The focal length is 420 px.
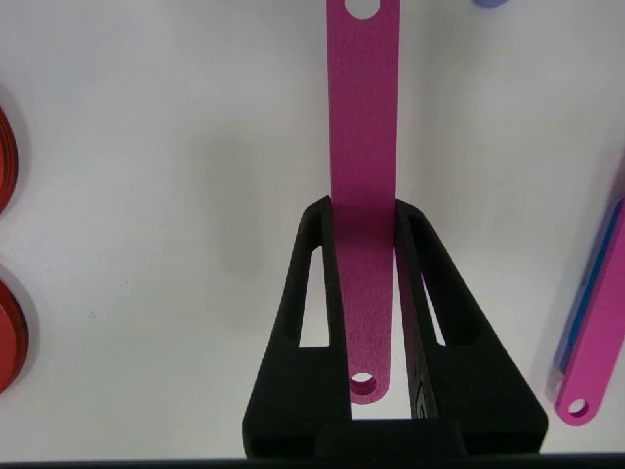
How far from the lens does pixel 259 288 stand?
0.598 feet

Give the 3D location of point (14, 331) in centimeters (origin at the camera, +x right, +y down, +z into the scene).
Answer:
(-12.2, 4.0, 17.8)

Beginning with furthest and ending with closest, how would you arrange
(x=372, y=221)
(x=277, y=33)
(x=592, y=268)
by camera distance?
(x=592, y=268)
(x=277, y=33)
(x=372, y=221)

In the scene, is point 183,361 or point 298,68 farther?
point 183,361

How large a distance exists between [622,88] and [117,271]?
0.223 meters

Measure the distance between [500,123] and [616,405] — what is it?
0.151 meters

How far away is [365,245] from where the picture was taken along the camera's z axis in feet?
0.405

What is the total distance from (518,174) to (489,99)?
3.3cm

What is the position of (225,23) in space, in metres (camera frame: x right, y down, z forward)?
(-0.033, -0.080, 0.159)

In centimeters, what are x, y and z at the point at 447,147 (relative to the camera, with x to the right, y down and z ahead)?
(5.6, -3.6, 17.0)

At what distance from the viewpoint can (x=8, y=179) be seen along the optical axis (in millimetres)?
166

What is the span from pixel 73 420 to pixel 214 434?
0.064m

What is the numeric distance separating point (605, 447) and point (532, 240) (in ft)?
0.389

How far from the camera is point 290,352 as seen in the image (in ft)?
0.262

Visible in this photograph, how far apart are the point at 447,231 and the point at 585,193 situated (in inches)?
2.45

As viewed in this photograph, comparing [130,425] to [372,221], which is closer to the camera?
[372,221]

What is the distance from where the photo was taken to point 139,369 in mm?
190

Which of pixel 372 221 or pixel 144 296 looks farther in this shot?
pixel 144 296

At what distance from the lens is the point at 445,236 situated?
0.583ft

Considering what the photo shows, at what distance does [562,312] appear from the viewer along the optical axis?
18.6 centimetres

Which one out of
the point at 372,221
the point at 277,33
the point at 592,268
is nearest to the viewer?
the point at 372,221

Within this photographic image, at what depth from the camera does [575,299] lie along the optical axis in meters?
0.185

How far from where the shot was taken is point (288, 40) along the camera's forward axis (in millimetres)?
160
